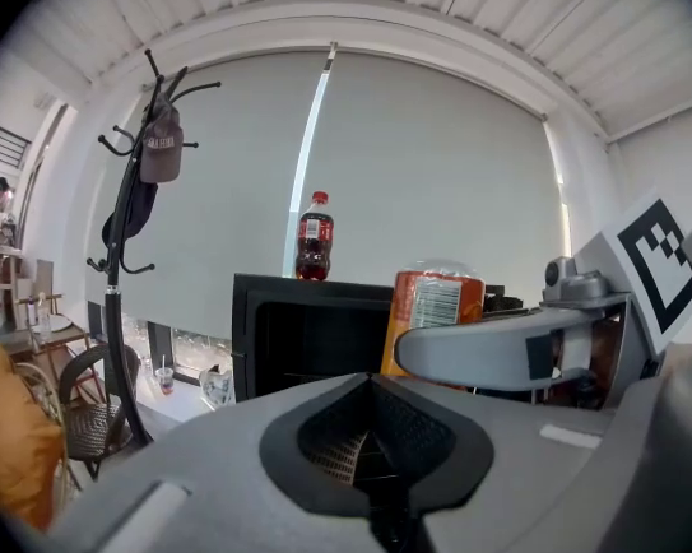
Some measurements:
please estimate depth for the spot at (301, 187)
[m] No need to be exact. Roughly 0.84 m from the viewpoint.
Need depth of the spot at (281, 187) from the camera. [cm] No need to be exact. Depth: 84 cm.
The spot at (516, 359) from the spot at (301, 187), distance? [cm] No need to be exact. Close to 94 cm.
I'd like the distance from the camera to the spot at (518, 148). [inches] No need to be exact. Around 34 in.
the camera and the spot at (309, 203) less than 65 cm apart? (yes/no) No
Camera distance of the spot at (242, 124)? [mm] The depth is 843 mm.
